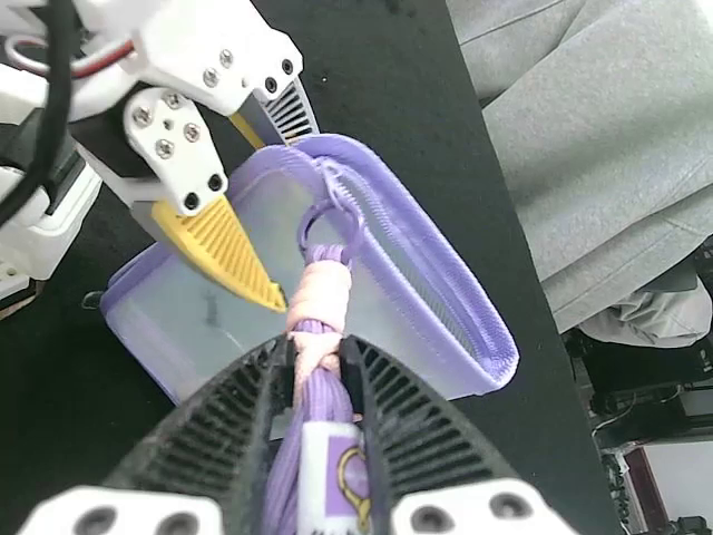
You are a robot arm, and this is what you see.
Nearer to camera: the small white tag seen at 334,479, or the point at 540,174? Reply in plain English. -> Of the point at 540,174 and the small white tag seen at 334,479, the one nearer the lens is the small white tag seen at 334,479.
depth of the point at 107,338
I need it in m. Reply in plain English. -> The point at 107,338 sits 0.305 meters from the camera.
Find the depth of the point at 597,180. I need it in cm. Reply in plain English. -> The depth of the point at 597,180 is 65.1 centimeters.
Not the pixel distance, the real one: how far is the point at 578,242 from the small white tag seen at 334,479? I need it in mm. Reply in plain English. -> Straight-line distance, the point at 578,242 to the small white tag seen at 334,479: 661 millimeters.
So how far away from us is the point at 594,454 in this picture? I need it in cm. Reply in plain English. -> The estimated depth of the point at 594,454 from the camera is 49.8 centimeters.
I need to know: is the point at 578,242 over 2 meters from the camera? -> Nope
